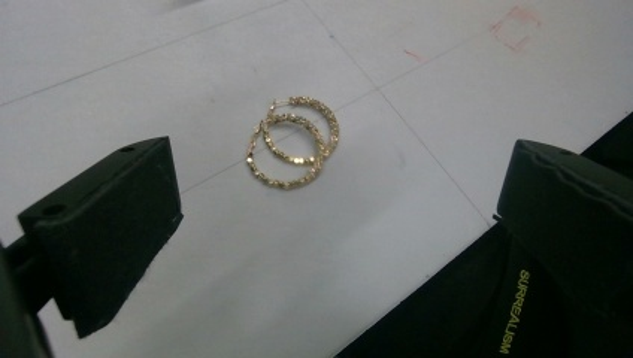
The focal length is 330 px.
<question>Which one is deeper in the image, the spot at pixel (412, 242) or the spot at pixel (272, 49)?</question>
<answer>the spot at pixel (272, 49)</answer>
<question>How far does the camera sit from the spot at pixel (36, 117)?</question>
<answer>0.170 m</answer>
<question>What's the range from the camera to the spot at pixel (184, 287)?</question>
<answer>0.149 m</answer>
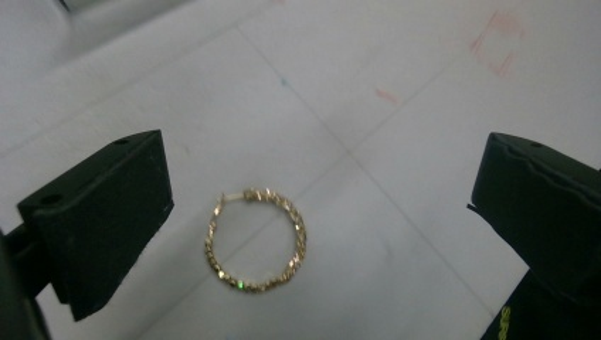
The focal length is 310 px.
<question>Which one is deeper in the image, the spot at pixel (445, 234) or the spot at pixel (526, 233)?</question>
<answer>the spot at pixel (445, 234)</answer>
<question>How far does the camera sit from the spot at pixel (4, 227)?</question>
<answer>0.120 m</answer>
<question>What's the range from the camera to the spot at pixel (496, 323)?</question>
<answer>0.147 m</answer>
